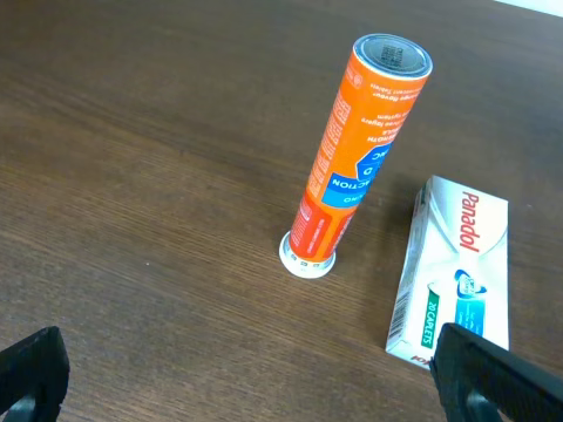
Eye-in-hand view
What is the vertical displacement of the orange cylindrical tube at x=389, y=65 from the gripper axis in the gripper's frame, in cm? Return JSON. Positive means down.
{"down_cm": -6.0}
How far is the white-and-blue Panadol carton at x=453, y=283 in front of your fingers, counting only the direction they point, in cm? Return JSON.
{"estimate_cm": 9.8}
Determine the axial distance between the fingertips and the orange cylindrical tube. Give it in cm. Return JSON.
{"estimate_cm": 6.9}
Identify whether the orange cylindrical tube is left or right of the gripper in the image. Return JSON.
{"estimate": "right"}
